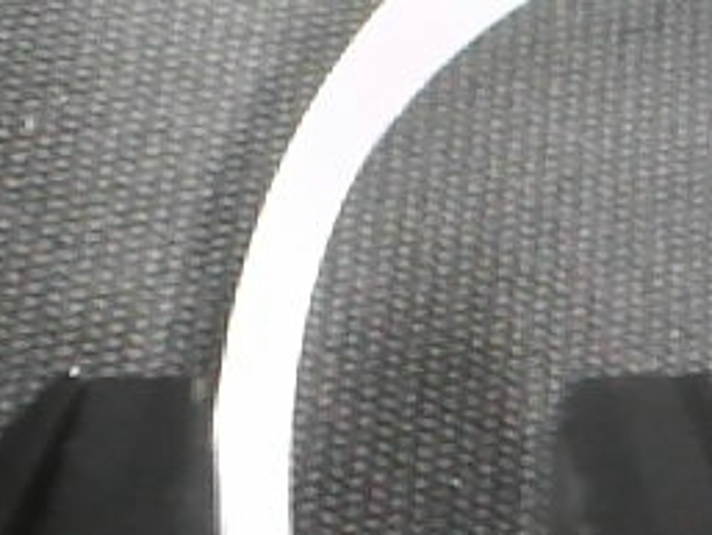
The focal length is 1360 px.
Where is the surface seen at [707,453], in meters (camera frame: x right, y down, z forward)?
(0.024, 0.012, 0.096)

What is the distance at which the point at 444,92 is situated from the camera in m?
0.172

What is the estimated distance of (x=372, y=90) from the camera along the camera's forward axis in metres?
0.148

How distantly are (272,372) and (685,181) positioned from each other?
0.064 metres

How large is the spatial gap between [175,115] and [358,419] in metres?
0.042

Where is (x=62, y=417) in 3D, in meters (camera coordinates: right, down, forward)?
(-0.021, 0.010, 0.101)

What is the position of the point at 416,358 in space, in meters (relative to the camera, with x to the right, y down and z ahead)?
(0.007, 0.011, 0.164)

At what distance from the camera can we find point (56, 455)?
0.096 metres

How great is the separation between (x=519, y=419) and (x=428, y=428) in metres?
0.011

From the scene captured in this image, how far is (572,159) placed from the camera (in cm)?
17.4

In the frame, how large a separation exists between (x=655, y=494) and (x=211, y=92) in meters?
0.092

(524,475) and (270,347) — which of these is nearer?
(270,347)

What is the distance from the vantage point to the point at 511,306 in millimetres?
168

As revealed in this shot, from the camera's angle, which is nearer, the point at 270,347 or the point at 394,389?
the point at 270,347

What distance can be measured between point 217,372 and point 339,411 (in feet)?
0.048

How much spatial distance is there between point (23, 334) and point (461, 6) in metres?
0.061

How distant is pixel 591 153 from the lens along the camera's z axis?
0.175 m

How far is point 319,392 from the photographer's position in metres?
0.162

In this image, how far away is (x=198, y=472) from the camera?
0.098 metres

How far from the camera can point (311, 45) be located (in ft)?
0.562
